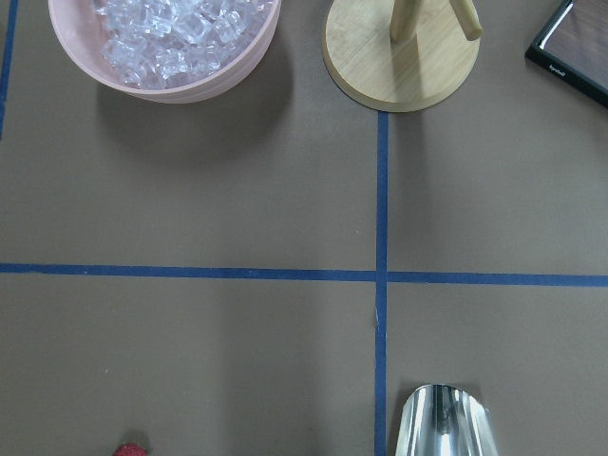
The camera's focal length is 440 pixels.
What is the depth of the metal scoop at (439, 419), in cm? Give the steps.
Actual size ≈ 7.7 cm
Edges: (400, 419), (490, 419)
Apparent size = 490 - 400 = 90 px
Depth = focal length · actual size / apparent size = 440 · 7.7 / 90 = 37.6 cm
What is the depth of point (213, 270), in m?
0.424
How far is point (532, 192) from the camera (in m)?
0.406
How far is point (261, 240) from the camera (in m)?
0.423
